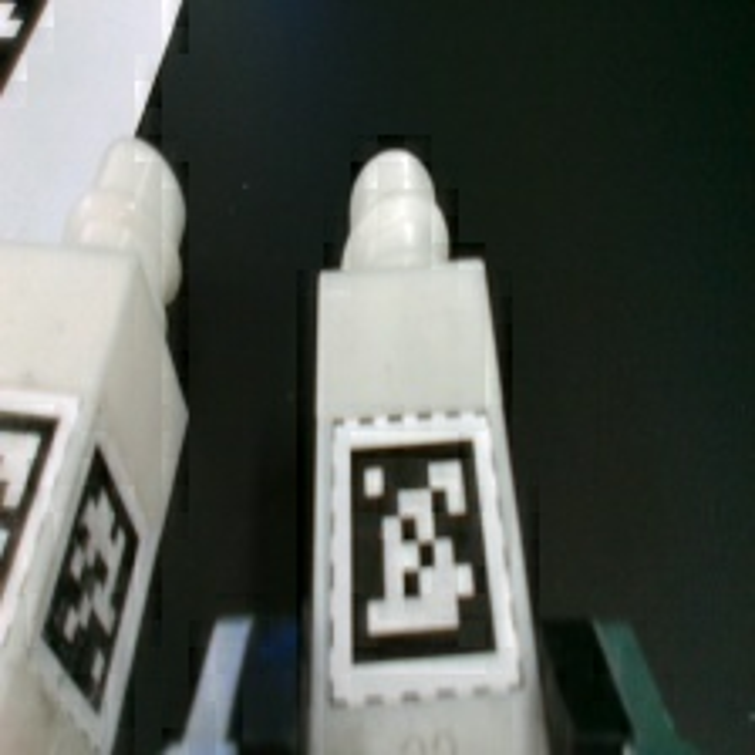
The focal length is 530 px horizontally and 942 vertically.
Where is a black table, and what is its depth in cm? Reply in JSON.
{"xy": [608, 203], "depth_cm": 15.0}
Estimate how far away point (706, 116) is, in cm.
16.3
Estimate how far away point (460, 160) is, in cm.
15.8
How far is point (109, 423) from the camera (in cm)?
9.4
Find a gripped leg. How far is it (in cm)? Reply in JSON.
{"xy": [419, 439], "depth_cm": 8.2}
